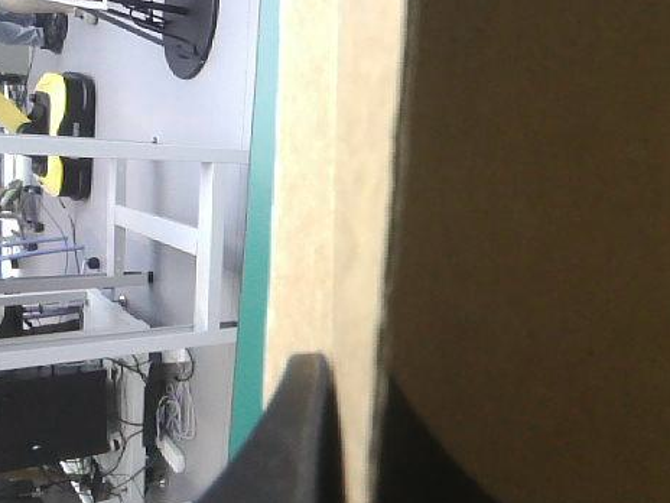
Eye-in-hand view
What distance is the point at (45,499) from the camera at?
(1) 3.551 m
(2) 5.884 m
1
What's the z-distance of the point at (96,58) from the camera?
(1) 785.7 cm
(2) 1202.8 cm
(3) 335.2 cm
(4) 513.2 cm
3
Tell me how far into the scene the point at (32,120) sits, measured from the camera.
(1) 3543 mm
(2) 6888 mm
1
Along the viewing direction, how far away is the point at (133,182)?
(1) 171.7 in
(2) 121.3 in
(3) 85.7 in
2
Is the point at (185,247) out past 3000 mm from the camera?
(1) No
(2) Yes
1
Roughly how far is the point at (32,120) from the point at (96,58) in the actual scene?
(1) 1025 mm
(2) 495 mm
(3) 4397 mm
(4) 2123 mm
2
